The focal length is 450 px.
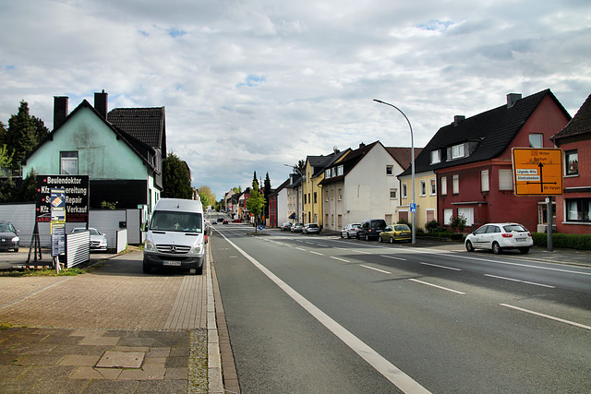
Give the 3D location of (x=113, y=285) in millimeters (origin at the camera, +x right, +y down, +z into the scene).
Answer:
(-4480, 2178, 11070)

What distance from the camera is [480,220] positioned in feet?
110

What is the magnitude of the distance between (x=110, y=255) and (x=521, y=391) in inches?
768

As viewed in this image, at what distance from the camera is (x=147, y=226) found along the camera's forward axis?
1501cm

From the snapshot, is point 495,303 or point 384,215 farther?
point 384,215

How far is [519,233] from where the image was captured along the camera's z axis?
69.0ft

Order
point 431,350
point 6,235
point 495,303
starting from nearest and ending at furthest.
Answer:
point 431,350 < point 495,303 < point 6,235

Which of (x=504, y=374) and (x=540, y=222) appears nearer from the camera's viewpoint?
(x=504, y=374)

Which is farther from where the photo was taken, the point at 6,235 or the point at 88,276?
the point at 6,235

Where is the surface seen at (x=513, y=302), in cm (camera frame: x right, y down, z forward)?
(443, 213, 913)

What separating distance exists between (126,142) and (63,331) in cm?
2633

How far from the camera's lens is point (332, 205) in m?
60.9

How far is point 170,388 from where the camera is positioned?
14.4ft

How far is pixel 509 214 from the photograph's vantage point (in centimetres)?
3228

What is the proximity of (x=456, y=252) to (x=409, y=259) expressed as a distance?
6.37 meters

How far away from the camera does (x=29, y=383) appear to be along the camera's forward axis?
437 cm

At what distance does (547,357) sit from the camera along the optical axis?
5480mm

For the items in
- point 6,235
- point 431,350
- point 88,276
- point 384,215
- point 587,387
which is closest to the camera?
point 587,387

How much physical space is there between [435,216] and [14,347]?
124ft

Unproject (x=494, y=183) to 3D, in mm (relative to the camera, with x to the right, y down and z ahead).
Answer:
(14254, -992, 32281)

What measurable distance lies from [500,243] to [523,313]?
47.8 feet

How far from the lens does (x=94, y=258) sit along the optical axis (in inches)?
721

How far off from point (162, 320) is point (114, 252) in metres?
16.6
